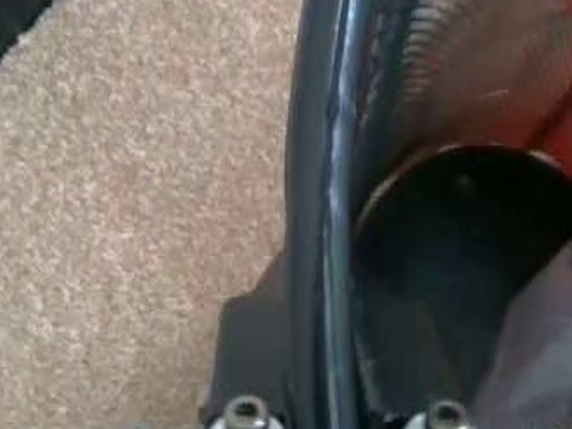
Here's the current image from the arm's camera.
Judge whether pixel [106, 232] lies more than 0.2 m away from the camera. Answer in JSON.
=> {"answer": true}
What's the camera depth reading for pixel [268, 54] (m)? Round it. Answer in JSON.
=> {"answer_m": 0.36}
Pixel [73, 170] is how far from the camera (m)? Round it. Answer in JSON.
=> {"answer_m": 0.34}
What depth does the camera see pixel [102, 32] at (m)? Round it. Answer in JSON.
=> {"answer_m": 0.35}
Taking depth into account, what's the distance between pixel [102, 32] and pixel [127, 405] (m)? Round it. Answer in JSON.
=> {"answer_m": 0.17}
